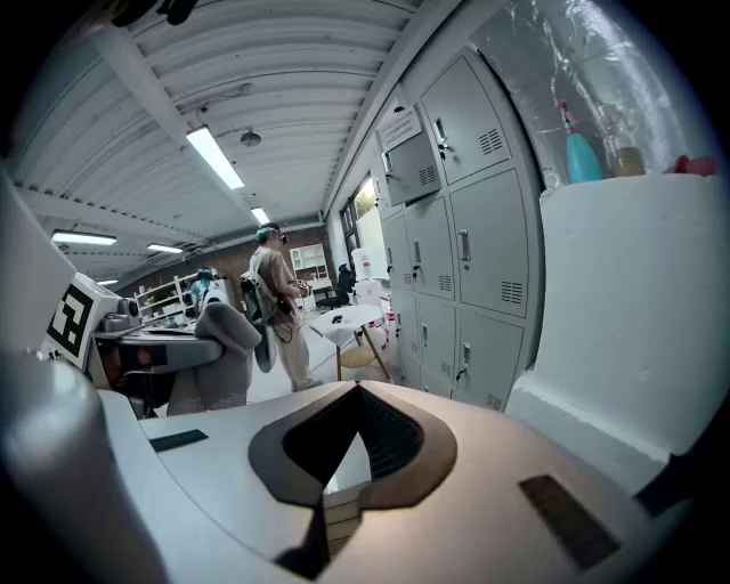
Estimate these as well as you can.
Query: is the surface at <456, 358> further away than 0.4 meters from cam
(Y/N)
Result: Y.
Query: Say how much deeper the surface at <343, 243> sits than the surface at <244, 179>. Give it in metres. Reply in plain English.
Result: About 2.19 meters.
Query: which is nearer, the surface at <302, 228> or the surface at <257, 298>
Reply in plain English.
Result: The nearer one is the surface at <257, 298>.
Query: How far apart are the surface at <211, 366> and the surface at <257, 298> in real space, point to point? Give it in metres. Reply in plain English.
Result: About 1.24 meters apart.
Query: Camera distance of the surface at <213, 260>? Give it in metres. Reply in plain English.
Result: It's 3.86 meters away.
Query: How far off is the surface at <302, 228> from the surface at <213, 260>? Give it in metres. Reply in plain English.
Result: They're about 2.71 meters apart.
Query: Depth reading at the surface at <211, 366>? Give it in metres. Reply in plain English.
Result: It's about 0.14 meters away.
